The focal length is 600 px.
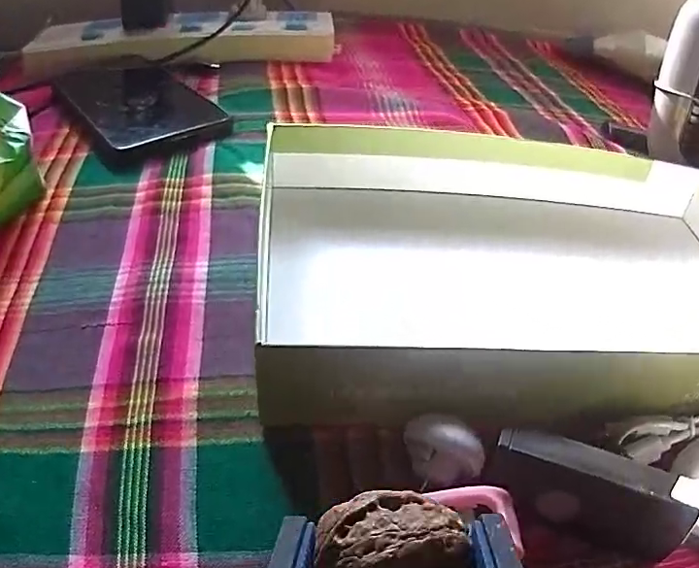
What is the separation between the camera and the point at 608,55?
0.535m

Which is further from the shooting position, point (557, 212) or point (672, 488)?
point (557, 212)

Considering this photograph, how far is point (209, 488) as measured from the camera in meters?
0.167

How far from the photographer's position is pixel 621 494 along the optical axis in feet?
0.482

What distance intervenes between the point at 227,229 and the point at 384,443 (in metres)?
0.129

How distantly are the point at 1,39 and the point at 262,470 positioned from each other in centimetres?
57.5

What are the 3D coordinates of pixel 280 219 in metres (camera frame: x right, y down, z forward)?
(-0.032, -0.029, 0.271)

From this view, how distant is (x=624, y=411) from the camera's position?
7.52 inches

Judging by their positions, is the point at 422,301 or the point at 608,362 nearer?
the point at 608,362

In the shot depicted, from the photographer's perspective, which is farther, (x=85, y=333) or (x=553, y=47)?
(x=553, y=47)

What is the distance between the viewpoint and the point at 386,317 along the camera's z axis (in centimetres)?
22.7

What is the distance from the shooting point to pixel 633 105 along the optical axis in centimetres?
48.3

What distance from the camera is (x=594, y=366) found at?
0.176 metres

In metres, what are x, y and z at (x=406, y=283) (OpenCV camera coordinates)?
(0.023, -0.001, 0.244)

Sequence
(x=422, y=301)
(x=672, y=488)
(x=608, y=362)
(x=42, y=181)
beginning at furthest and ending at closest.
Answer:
(x=42, y=181) > (x=422, y=301) > (x=608, y=362) > (x=672, y=488)

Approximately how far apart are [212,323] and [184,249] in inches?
2.02

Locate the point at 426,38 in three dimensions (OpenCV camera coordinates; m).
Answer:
(0.070, -0.240, 0.542)

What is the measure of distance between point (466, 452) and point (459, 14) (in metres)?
0.561

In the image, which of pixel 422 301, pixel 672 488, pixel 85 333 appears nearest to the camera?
pixel 672 488

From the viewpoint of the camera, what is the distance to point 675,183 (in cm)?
30.2

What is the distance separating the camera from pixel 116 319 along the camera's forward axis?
0.715ft

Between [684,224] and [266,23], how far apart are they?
34.6 centimetres

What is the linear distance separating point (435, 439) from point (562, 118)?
342mm
